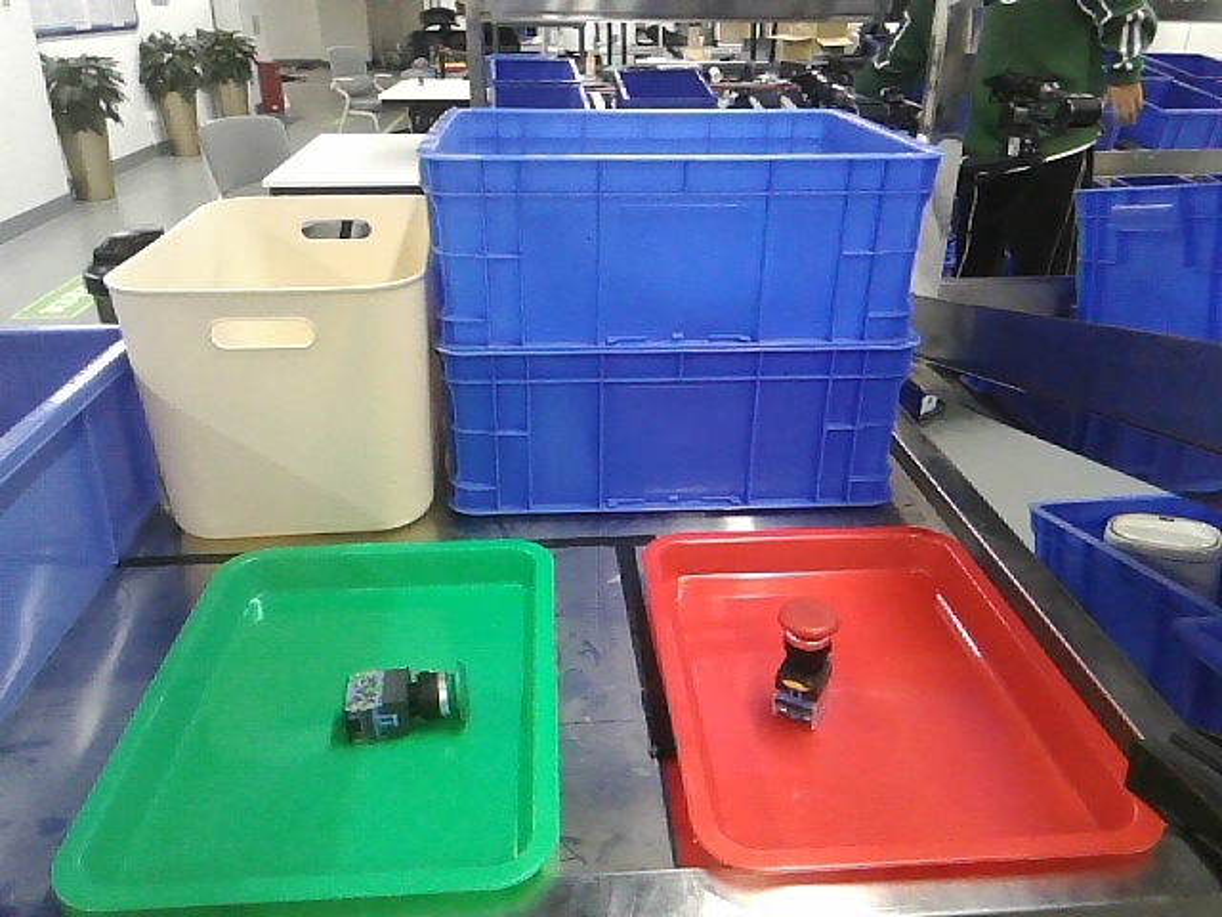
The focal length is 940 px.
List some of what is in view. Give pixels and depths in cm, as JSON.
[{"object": "green mushroom push button", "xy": [377, 702], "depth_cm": 60.6}, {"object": "red mushroom push button", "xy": [808, 625], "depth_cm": 59.6}, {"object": "blue crate right shelf", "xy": [1148, 258], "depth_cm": 96.1}, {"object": "green plastic tray", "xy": [241, 761], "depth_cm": 59.6}, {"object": "red plastic tray", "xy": [940, 734], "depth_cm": 61.8}, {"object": "cream plastic storage basket", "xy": [281, 356], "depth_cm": 74.9}]
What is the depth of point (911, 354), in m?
0.822
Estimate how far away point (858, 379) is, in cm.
82.3
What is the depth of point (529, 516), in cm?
86.3
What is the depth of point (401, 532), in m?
0.844
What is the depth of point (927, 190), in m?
0.771
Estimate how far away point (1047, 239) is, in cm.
291.1
